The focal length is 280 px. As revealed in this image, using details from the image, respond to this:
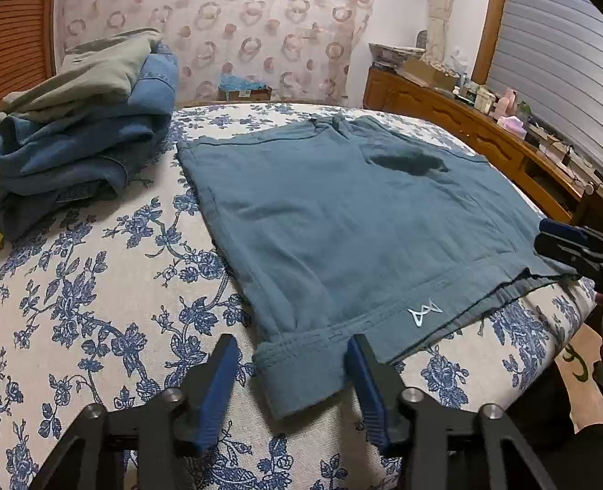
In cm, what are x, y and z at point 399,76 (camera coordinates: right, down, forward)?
(73.1, -127.2, 174.9)

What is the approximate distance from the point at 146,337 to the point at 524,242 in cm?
34.9

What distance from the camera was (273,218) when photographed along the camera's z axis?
0.19 metres

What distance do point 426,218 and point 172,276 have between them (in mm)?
198

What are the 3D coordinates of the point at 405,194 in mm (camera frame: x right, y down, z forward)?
(96, -48, 247)

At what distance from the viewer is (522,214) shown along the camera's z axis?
0.942 feet

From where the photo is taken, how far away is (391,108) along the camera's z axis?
1898 mm

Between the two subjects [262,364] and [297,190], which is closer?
[262,364]

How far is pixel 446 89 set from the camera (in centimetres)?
155.2

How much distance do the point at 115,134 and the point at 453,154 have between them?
438 millimetres

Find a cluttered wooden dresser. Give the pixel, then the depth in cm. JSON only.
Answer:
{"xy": [481, 122], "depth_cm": 121.4}

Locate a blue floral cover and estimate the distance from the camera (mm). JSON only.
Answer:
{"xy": [94, 309], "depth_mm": 125}

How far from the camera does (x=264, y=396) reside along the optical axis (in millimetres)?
110

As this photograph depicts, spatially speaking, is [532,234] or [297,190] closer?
[297,190]

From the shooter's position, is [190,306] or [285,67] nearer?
[190,306]

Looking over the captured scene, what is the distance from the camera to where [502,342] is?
0.480 feet

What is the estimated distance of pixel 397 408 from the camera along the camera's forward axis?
0.221ft

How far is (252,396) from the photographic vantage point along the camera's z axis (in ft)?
0.36

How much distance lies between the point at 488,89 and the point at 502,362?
2.13 metres
